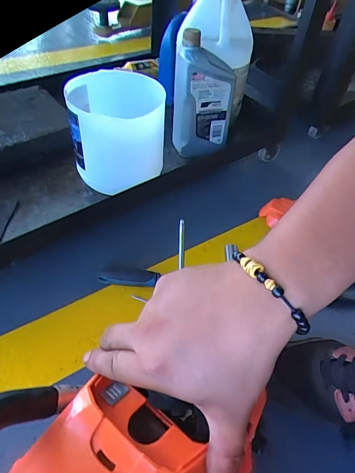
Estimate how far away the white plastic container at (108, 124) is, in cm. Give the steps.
Edge pixels: (114, 69), (114, 194)
Actual span: about 21.8 cm
Apparent span = 194 - 69 = 125 px
Focal length: about 360 px
Depth = focal length * actual span / apparent span = 360 * 21.8 / 125 = 62.8 cm
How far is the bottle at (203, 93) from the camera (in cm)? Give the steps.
Edge pixels: (197, 29), (192, 157)
Actual span: about 24.4 cm
Apparent span = sqrt((197 - 192)^2 + (157 - 29)^2) = 128 px
Depth = focal length * actual span / apparent span = 360 * 24.4 / 128 = 68.6 cm
